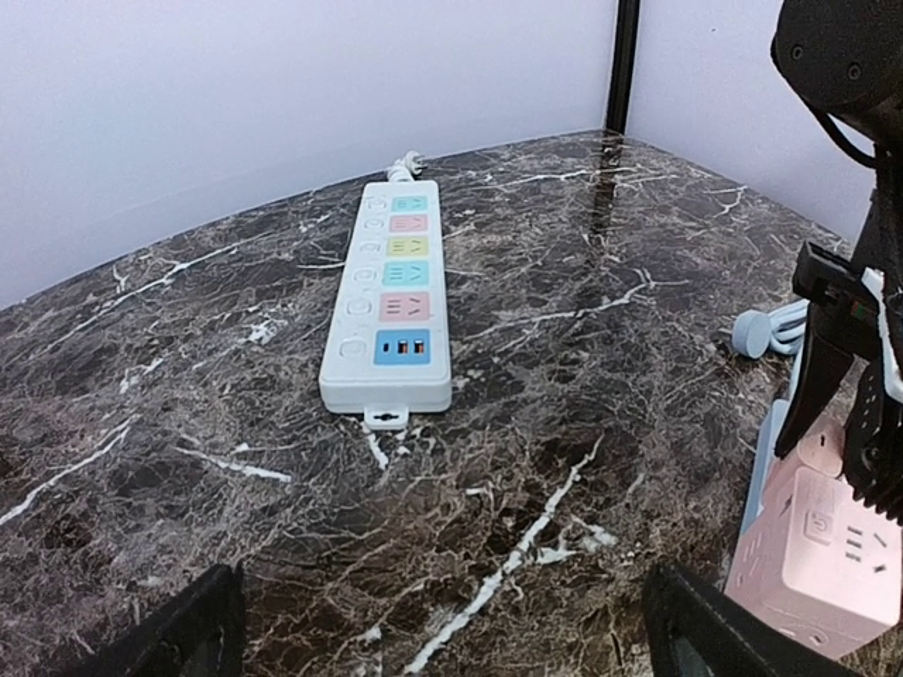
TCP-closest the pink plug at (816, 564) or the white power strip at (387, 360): the pink plug
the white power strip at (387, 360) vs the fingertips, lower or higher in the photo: higher
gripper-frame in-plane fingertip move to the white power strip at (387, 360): left 3.5 cm and down 4.2 cm
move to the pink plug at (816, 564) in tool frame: right 13.0 cm, down 3.5 cm and forward 1.8 cm
